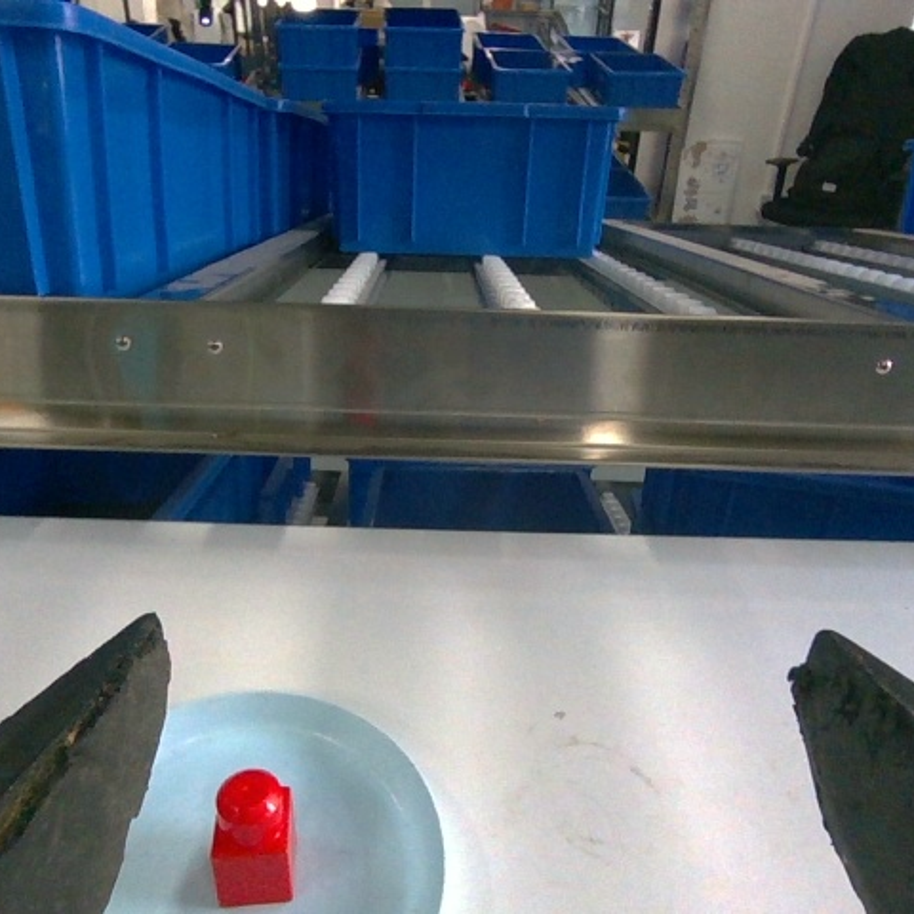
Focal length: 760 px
Operator: How far to go forward till I'm level with the pale blue plate at 368,857? (Unit: centimetres) Digits only.
Robot: 13.2
Operator: State the lateral offset of the pale blue plate at 368,857 with respect to the gripper tips. (Unit: centimetres) Digits only. Count right as positive.
Robot: -3.1
Operator: How far to the left or right of where the gripper is pointing is the red block at 254,829? (Unit: centimetres) Digits only. Count right as positive.
Robot: -7.3
Operator: Please tell me the depth of the red block at 254,829 as seen from the camera. (Unit: centimetres) Digits only.
Robot: 30.0
Operator: How far above or below the gripper's pointing line is the pale blue plate at 368,857 in the wrist camera image? (Unit: centimetres) Digits only. Use signs: + is up.
Robot: -25.2
